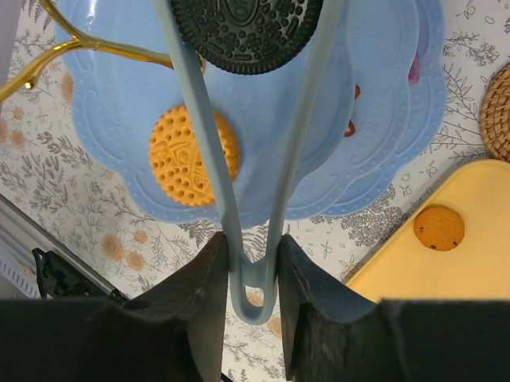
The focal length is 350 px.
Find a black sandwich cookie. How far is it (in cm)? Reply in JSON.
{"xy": [249, 24], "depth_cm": 9.7}
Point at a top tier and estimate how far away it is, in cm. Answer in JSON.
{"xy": [268, 116], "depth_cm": 14.7}
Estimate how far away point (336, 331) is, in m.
0.046
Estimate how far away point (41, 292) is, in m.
0.534
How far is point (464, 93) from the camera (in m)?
0.293
